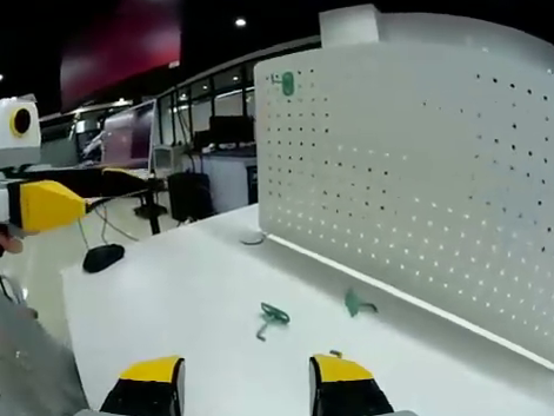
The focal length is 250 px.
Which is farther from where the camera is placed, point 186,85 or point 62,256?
point 186,85

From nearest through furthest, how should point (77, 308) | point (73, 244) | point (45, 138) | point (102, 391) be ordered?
point (102, 391) < point (77, 308) < point (73, 244) < point (45, 138)

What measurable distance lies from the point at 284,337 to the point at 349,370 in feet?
0.689

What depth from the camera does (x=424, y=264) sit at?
1.012 feet

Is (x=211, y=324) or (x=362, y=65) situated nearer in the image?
(x=211, y=324)

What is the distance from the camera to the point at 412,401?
16.9cm

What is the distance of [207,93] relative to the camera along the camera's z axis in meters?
4.984

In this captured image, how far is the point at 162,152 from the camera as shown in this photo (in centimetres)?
496.5

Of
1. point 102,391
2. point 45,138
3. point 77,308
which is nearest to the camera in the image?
point 102,391

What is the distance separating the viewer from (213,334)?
26.8cm

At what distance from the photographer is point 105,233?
95.26 inches

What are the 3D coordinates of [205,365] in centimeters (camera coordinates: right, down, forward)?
(-7.4, 16.8, 21.9)

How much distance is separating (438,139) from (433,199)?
0.079 meters

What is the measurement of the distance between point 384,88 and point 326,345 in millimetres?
341

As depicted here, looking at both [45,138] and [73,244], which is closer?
[73,244]

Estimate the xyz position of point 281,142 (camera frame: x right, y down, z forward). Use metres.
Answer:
(0.011, -0.123, 0.452)

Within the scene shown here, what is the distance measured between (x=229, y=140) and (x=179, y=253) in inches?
106.15

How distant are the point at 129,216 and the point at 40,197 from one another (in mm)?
3465

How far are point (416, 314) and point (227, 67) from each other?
526.4 centimetres

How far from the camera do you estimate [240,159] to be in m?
2.305

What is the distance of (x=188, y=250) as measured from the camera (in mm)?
477

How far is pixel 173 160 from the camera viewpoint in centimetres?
476.7

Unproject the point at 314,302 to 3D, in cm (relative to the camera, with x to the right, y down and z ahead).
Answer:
(5.6, 13.2, 33.5)
